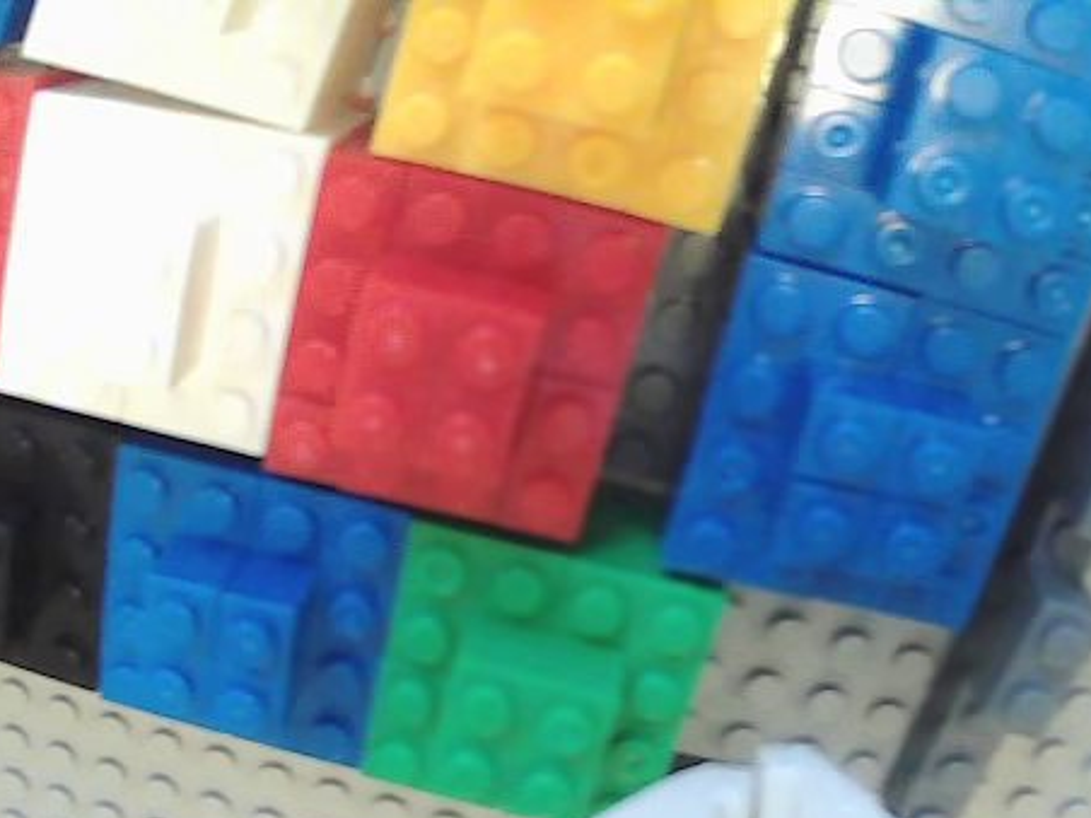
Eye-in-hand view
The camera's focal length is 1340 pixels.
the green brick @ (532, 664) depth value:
12.2 cm
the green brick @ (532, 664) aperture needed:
3.1 cm
